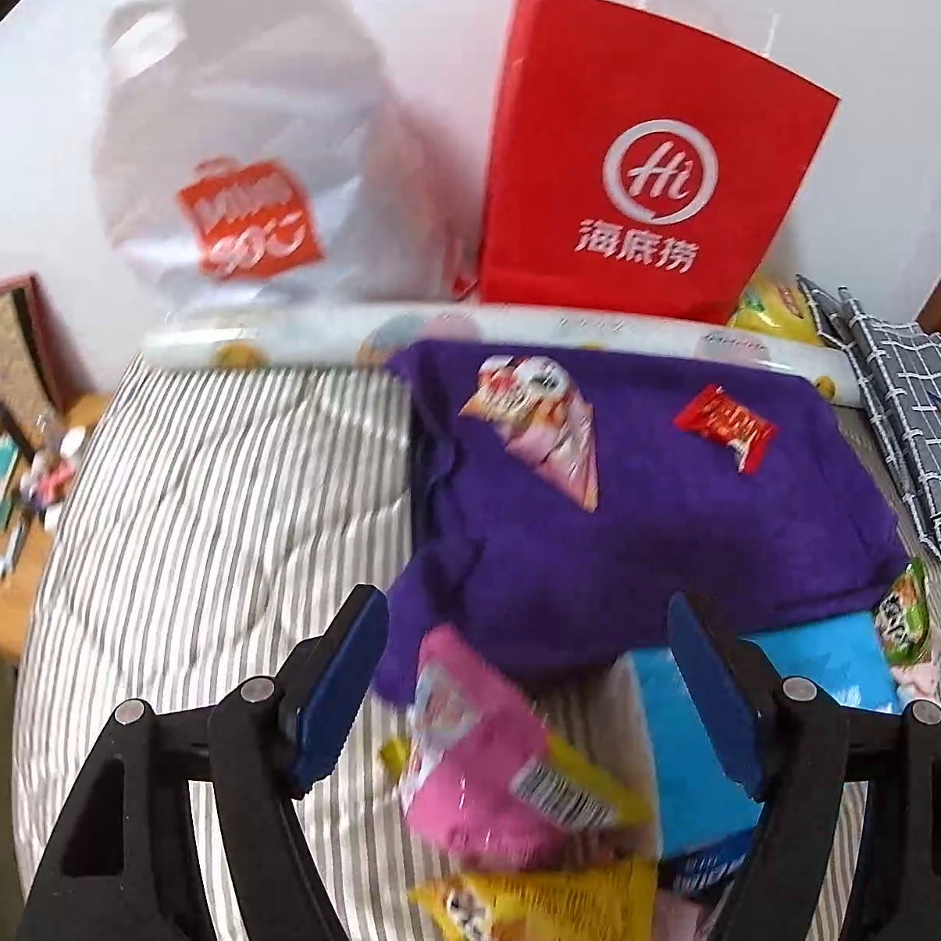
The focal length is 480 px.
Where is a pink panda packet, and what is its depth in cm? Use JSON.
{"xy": [529, 400], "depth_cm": 25.0}
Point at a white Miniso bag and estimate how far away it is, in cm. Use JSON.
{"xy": [261, 167], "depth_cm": 20.7}
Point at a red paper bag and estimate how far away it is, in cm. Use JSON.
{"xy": [651, 156], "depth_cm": 27.4}
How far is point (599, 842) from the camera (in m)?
0.168
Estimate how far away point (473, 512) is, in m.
0.263
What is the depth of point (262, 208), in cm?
23.5
